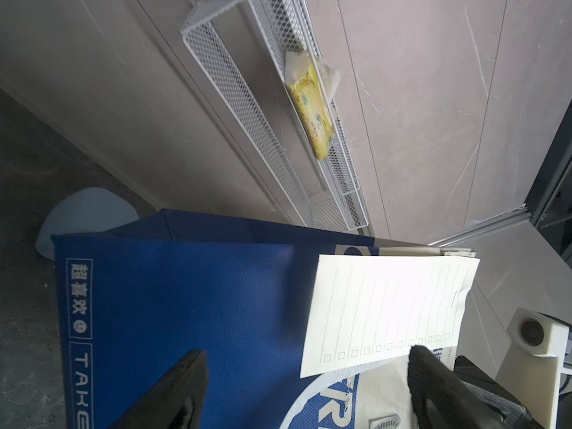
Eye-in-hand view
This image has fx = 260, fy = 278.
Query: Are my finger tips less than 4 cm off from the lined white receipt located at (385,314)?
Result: No.
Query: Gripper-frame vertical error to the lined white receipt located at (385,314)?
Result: 4.1 cm down.
